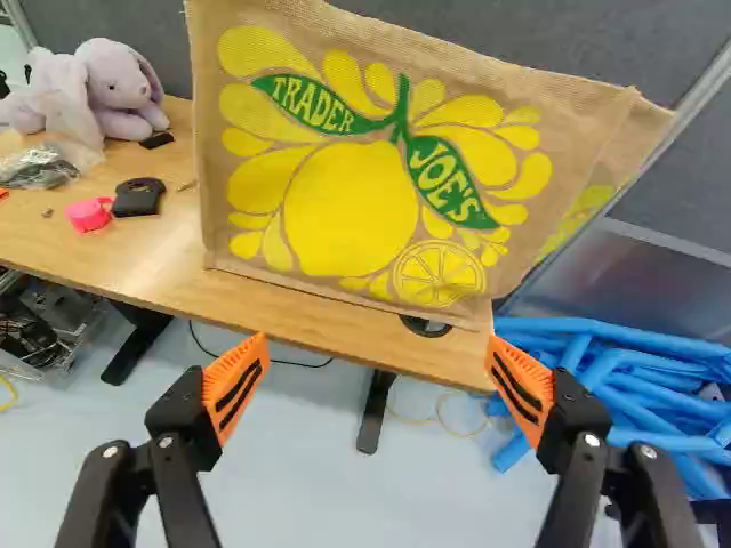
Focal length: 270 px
Prompt: distance from camera to the tabletop located at (263, 306)? Answer in cm. Digits only.
Response: 39.4

Prompt: Report the depth value at the bag located at (354, 194). Answer in cm. Digits only.
Response: 34.6

Prompt: Tell me how far it is between the spot at pixel (347, 281) and the tabletop located at (263, 306). Answer in cm. Digits only.
Response: 12.7

Prompt: What's the depth of the spot at pixel (238, 38) in this frame? Answer in cm. Digits only.
Response: 24.3

Prompt: Of the spot at pixel (522, 371) and the spot at pixel (65, 159), which lies nearer to the camera?
Response: spot at pixel (522, 371)

Prompt: the depth at the spot at pixel (367, 488)? Answer in cm. Digits only.
Response: 84.3

Prompt: Depth estimate for the spot at pixel (347, 281), please. Answer in cm. Digits only.
Response: 39.5

